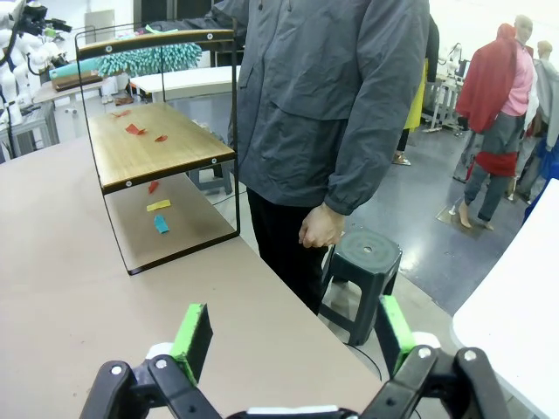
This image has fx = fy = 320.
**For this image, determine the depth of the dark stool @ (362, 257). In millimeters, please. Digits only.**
1219

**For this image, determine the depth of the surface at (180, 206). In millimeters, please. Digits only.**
629

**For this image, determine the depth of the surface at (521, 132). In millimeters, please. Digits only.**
1711

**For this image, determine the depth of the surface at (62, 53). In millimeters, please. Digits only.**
1715

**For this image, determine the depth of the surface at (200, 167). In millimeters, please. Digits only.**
444

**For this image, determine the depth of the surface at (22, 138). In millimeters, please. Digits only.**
1739

